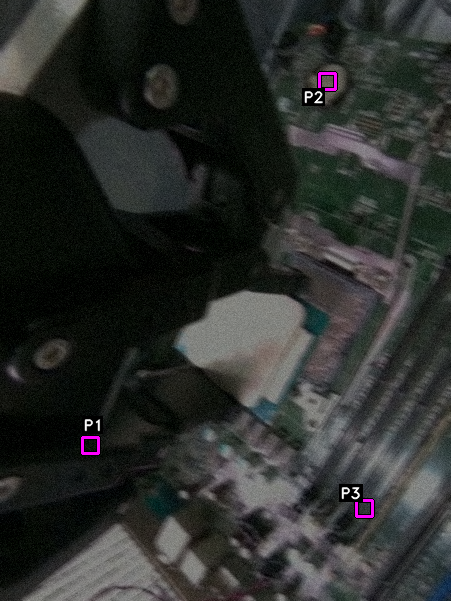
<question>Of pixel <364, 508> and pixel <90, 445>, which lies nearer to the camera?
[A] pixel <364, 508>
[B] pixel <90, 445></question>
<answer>B</answer>
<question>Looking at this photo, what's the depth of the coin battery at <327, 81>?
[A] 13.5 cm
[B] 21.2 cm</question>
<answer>B</answer>
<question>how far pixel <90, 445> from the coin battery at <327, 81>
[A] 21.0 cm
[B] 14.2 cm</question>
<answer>A</answer>
